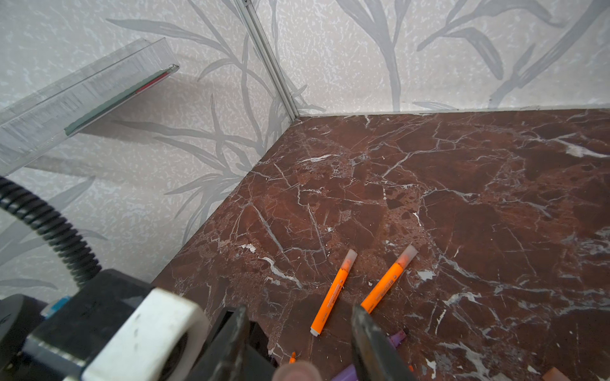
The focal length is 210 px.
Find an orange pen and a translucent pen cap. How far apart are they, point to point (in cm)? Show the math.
Orange pen: at (318, 323), depth ≈ 31.2 cm
Translucent pen cap: at (410, 253), depth ≈ 32.2 cm
Offset in the image plane ≈ 16.6 cm
Depth offset = 32.2 - 31.2 = 1.0 cm
Total distance = √(offset in the image plane² + depth offset²) = √(16.6² + 1.0²) = 16.6 cm
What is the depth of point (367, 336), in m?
0.072
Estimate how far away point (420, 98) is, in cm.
54.5
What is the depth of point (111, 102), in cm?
40.3
